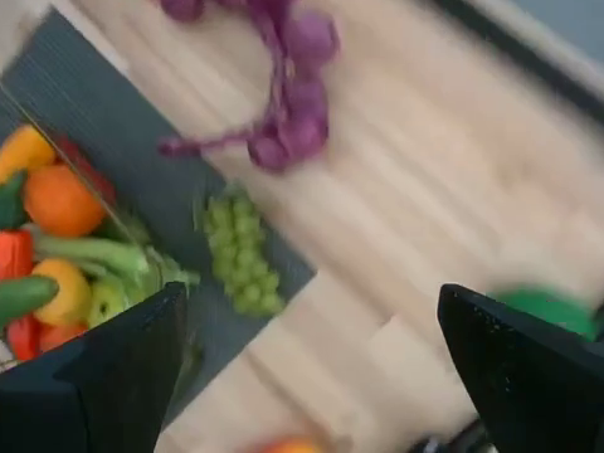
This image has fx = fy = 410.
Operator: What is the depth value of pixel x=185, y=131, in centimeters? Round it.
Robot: Estimated at 46 centimeters.
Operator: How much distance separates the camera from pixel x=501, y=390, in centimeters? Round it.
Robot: It's roughly 8 centimeters from the lens.
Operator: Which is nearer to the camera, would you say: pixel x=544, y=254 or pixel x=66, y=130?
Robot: Pixel x=544, y=254, I think.
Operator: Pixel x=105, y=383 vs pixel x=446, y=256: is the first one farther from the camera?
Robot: No
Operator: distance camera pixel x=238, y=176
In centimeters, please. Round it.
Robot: The camera is 45 centimeters from pixel x=238, y=176.
